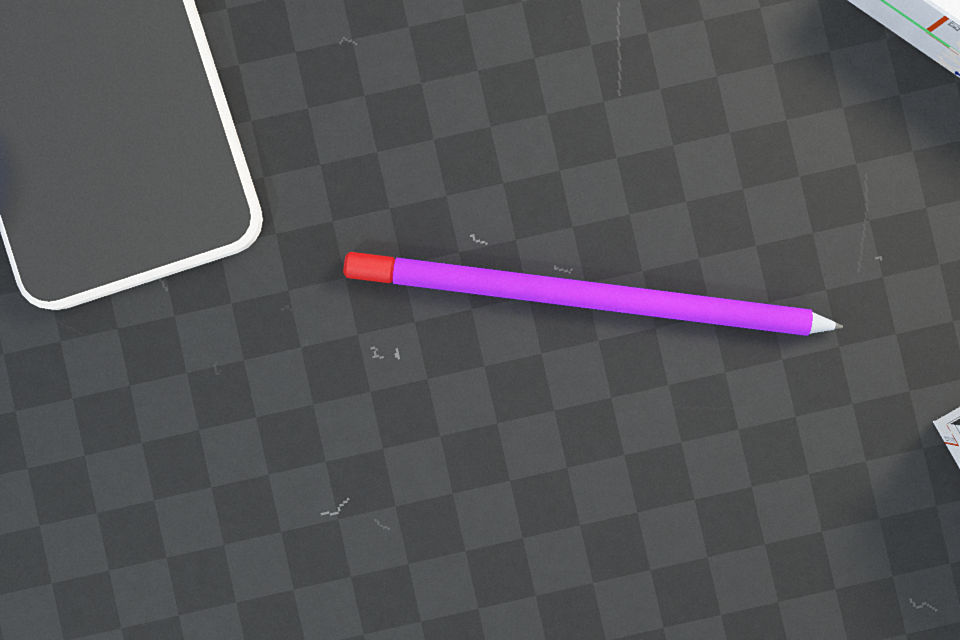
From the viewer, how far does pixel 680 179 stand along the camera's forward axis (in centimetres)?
33.7

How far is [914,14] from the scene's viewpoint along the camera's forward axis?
32.1 centimetres

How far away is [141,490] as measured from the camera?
1.099 ft

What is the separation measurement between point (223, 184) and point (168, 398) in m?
0.07

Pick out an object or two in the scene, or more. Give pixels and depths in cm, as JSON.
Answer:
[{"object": "pen", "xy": [585, 294], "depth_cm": 32.9}]

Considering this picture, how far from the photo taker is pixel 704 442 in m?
0.34

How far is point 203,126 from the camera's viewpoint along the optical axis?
0.33 metres

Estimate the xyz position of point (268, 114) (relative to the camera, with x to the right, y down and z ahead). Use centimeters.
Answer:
(-6.3, -6.1, 33.8)

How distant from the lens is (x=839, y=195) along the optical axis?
0.34 metres

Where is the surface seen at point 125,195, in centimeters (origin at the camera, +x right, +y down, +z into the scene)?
(-10.3, -3.6, 32.9)

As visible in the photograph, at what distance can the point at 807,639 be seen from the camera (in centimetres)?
33.3

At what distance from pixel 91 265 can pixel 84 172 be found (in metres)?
0.03

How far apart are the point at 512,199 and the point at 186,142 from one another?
9.7cm

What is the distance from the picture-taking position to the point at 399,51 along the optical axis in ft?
1.11

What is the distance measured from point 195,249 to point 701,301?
0.15m
